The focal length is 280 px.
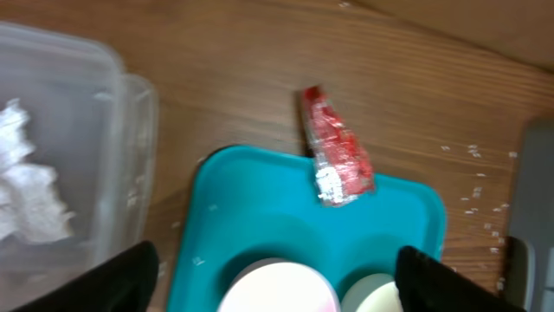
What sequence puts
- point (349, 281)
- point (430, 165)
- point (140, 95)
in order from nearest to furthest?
point (140, 95), point (349, 281), point (430, 165)

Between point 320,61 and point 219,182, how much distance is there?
0.594ft

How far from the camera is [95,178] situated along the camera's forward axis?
27.4 cm

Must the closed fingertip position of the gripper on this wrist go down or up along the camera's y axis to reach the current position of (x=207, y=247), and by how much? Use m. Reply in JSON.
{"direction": "down", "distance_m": 0.062}

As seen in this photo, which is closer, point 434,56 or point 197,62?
point 197,62

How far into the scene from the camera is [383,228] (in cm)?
34.5

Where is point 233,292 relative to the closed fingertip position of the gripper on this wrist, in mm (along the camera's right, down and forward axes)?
(-41, 91, 163)

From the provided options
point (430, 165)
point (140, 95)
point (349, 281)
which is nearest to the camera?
point (140, 95)

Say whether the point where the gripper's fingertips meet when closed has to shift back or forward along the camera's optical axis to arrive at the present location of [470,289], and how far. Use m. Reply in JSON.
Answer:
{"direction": "back", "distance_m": 0.031}

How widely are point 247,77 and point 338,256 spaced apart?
0.233 metres

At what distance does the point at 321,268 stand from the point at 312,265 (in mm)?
11

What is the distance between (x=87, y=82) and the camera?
0.269 meters

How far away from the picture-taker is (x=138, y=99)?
0.923 ft

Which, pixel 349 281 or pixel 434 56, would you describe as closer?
pixel 349 281

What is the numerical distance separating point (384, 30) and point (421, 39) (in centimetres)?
5.3

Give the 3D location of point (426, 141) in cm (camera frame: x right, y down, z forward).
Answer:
(19.2, -2.0, 36.3)

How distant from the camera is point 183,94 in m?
0.296

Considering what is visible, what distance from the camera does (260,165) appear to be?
0.310 m

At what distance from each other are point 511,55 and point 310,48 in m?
0.287

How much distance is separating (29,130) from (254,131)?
0.695ft

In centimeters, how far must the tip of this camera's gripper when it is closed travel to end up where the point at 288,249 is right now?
23.5

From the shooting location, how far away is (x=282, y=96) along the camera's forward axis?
32.0 cm

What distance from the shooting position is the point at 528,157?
382mm

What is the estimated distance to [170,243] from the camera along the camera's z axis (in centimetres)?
29.3

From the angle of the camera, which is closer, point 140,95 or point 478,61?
point 140,95

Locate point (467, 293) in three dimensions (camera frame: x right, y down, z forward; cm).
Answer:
(4.3, 3.1, 6.2)

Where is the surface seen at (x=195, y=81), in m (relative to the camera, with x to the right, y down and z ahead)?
(-0.088, -0.080, 0.298)
